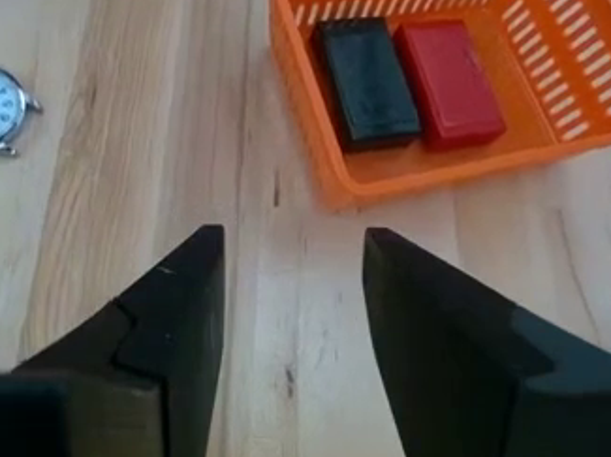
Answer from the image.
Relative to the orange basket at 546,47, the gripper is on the left.
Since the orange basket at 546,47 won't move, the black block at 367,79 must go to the right in the image to meet it.
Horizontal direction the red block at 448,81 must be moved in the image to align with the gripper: left.
